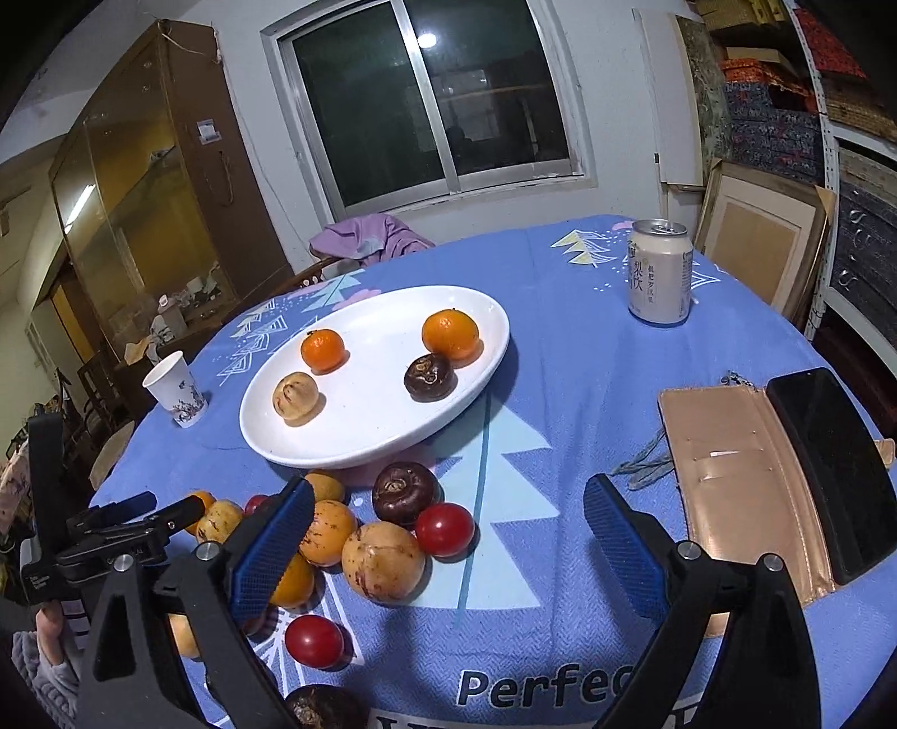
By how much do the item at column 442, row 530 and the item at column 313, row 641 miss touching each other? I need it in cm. 6.2
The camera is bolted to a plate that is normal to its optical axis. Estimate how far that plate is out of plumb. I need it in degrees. 34
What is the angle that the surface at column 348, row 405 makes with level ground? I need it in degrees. 1
